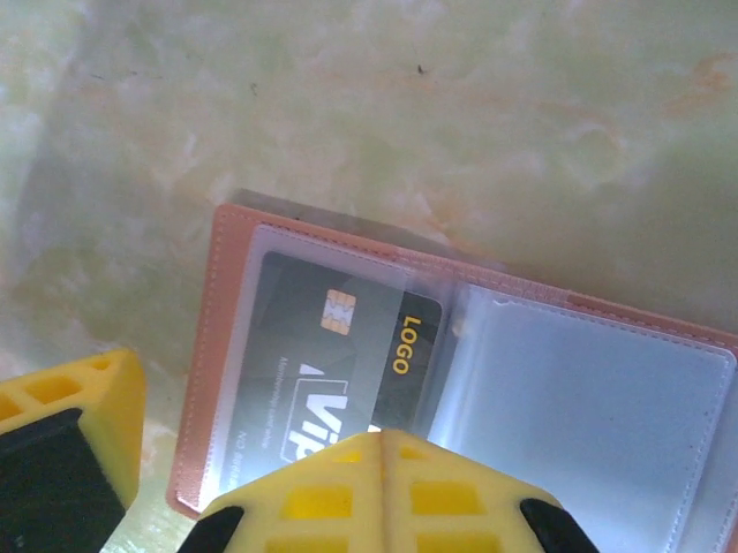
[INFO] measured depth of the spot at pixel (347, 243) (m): 0.126
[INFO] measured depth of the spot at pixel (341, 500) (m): 0.071
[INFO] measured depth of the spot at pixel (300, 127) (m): 0.133
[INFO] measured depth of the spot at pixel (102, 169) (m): 0.162
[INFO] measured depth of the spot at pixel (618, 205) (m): 0.105
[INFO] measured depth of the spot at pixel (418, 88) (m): 0.120
